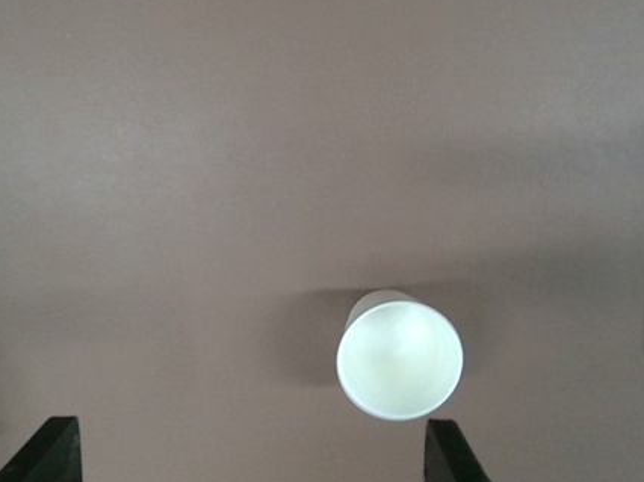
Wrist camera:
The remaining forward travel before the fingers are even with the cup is 276 mm.
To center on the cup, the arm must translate right.
